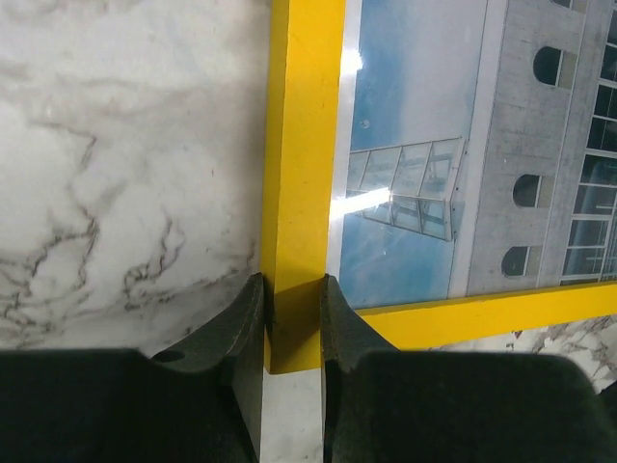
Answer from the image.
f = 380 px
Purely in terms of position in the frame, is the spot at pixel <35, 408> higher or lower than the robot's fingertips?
lower
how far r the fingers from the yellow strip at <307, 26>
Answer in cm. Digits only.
9.2
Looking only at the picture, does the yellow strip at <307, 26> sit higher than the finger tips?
yes
